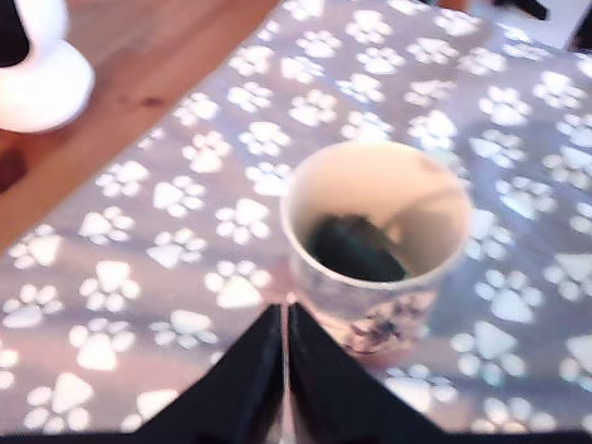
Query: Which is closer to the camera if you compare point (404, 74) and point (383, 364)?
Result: point (383, 364)
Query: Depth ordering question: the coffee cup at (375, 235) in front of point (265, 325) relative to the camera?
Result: no
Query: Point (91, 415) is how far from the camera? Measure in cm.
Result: 27.7
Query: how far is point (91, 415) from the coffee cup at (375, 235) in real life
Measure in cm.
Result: 16.9
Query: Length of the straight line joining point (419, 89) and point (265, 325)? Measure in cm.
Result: 33.3
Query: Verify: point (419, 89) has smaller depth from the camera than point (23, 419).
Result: no
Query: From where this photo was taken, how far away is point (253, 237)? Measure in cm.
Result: 34.1
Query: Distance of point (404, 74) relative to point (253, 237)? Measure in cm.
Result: 18.3
